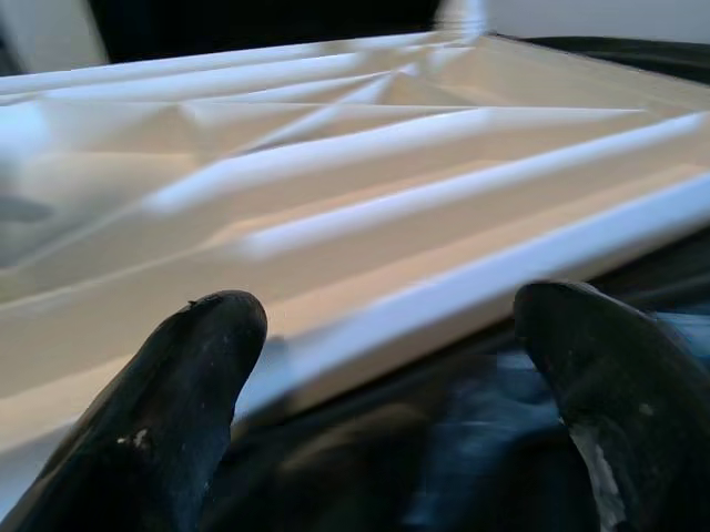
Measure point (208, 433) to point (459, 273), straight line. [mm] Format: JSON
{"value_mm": 80}
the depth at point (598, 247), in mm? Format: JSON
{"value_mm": 159}
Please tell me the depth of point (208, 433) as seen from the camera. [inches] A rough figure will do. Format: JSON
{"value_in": 3}
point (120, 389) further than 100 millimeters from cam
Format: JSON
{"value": false}
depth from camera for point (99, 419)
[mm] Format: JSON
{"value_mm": 61}
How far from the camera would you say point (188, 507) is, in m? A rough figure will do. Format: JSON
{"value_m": 0.07}
